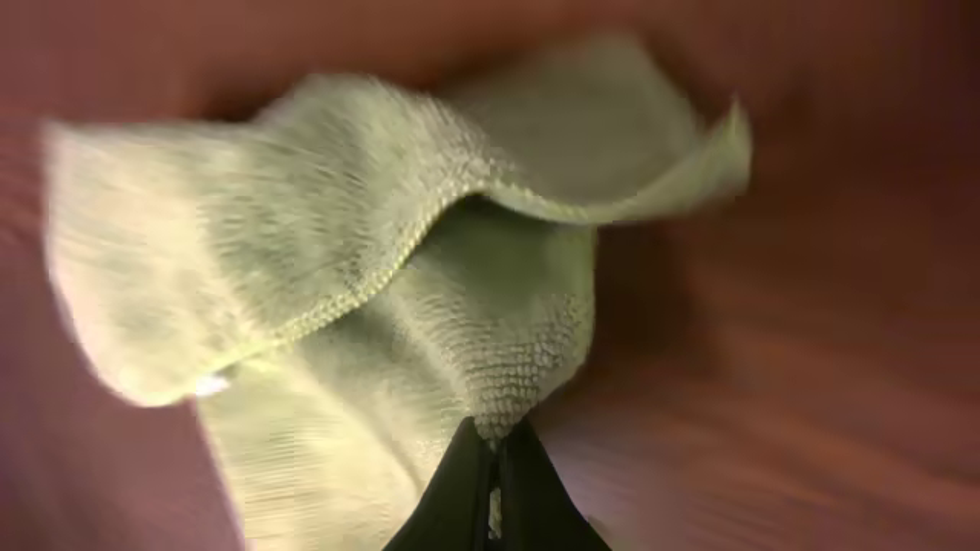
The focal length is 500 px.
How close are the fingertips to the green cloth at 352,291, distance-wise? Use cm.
Distance is 9.3 centimetres.
